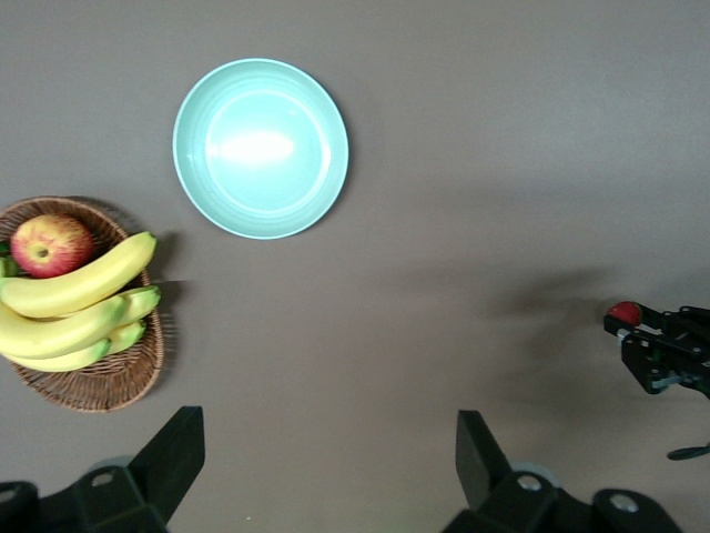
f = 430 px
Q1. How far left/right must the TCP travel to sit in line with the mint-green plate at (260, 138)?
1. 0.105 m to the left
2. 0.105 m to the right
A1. 1

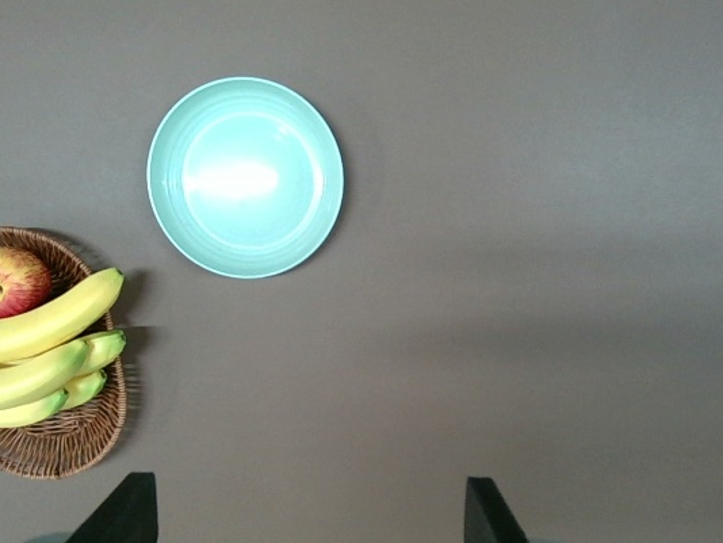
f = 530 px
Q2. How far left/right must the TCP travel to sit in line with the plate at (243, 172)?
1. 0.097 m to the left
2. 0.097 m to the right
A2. 1

